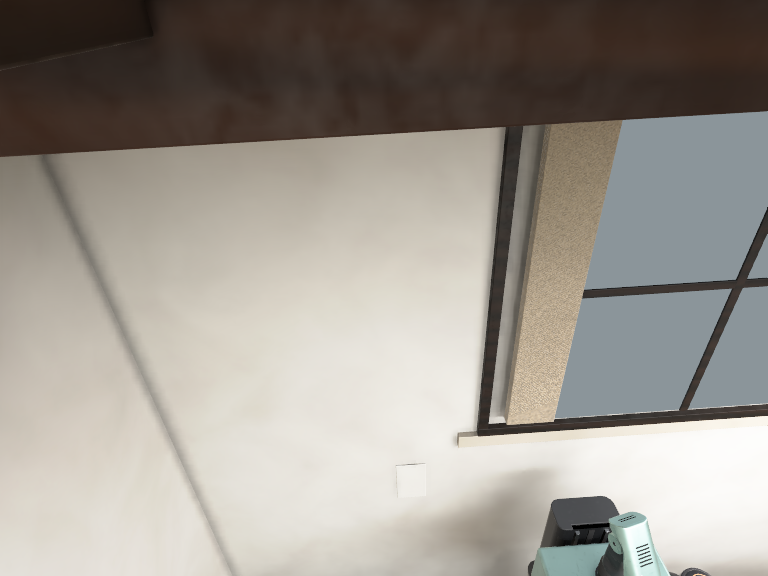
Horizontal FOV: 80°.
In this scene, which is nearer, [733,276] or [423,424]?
[733,276]

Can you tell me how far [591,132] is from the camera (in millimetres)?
893

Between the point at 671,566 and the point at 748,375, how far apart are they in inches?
46.99

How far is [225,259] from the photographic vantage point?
1070mm

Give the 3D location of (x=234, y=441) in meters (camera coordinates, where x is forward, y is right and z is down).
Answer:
(1.413, -0.461, 0.474)

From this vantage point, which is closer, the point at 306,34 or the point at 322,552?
the point at 306,34

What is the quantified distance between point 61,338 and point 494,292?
3.157 feet

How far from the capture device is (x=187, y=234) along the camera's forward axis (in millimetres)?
1031

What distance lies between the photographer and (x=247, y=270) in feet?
3.573

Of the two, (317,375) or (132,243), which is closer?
(132,243)

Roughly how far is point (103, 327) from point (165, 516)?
0.619m

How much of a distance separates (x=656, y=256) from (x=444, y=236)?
503mm

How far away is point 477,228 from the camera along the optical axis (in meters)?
1.060

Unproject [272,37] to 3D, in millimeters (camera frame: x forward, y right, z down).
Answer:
(255, -62, -140)

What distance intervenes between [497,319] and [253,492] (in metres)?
1.030

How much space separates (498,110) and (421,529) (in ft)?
5.828

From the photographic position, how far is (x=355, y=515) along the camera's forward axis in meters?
1.661

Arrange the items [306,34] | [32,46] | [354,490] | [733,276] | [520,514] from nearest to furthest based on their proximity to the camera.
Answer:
[32,46] < [306,34] < [733,276] < [354,490] < [520,514]

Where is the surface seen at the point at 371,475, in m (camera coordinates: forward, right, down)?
(1.539, -0.042, 0.630)

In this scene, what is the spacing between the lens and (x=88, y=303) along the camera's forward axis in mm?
1039

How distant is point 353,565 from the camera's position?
6.071 feet

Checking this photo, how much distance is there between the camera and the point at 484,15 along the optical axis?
0.836 ft

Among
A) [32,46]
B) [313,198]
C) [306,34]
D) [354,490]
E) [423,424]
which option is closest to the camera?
[32,46]
